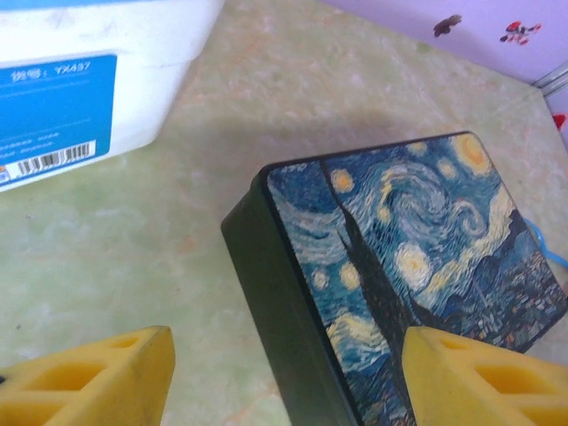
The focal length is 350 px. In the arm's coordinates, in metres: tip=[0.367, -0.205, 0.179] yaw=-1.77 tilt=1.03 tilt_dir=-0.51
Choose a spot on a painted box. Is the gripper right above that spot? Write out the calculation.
Painted box: pixel (417, 257)
Spot straight below the gripper: (176, 354)
Error right in the picture ≈ 0.134 m
Error up in the picture ≈ 0.062 m
Picture right, in the arm's axes = (cos(yaw), sin(yaw)) = (cos(-1.77), sin(-1.77)) = (-0.198, -0.980)
Picture up, in the arm's axes = (-sin(yaw), cos(yaw)) = (0.980, -0.198)
Move = error right · picture right + error up · picture up = 0.134 · (-0.198, -0.980) + 0.062 · (0.980, -0.198) = (0.034, -0.144) m
Target = tip + move = (0.367, -0.205) + (0.034, -0.144) = (0.401, -0.349) m
Distance to move = √(0.034² + (-0.144)²) = 0.148 m
Lined up (within 0.02 m)? 0.148 ≥ 0.02, so no
